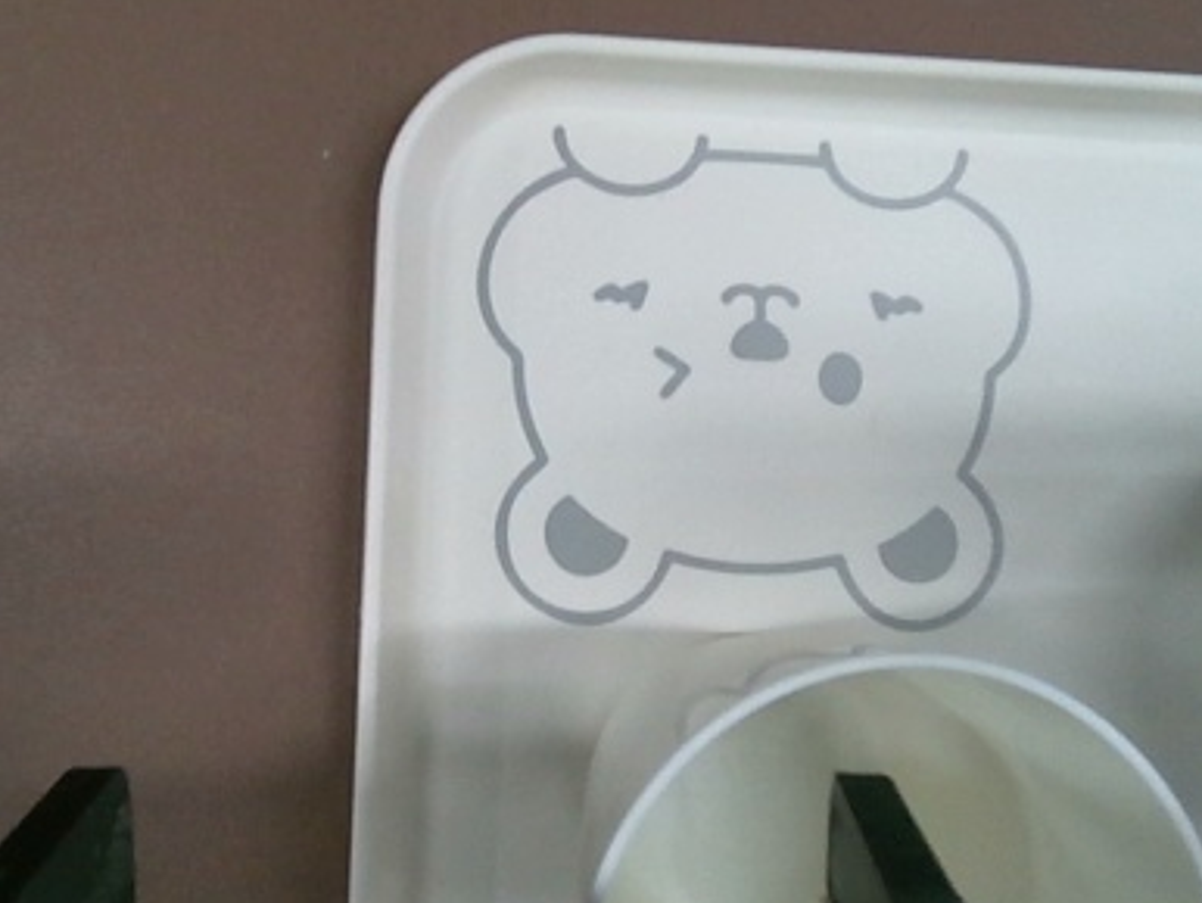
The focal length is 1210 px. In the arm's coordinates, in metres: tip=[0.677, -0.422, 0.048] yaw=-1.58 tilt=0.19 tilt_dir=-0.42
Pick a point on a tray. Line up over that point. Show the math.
Tray: at (456, 562)
Spot straight below the gripper: (475, 759)
Gap right in the image ≈ -0.002 m
Gap up in the image ≈ 0.035 m
Image right, in the arm's axes = (cos(yaw), sin(yaw)) = (cos(-1.58), sin(-1.58)) = (-0.009, -1.000)
Image up, in the arm's axes = (-sin(yaw), cos(yaw)) = (1.000, -0.009)
Move = gap right * image right + gap up * image up = -0.002 * (-0.009, -1.000) + 0.035 * (1.000, -0.009) = (0.035, 0.002) m
Target = tip + move = (0.677, -0.422) + (0.035, 0.002) = (0.712, -0.420) m
Length of the move = sqrt(0.035^2 + 0.002^2) = 0.035 m
Lined up already (within 0.02 m)? 0.035 >= 0.02, so no
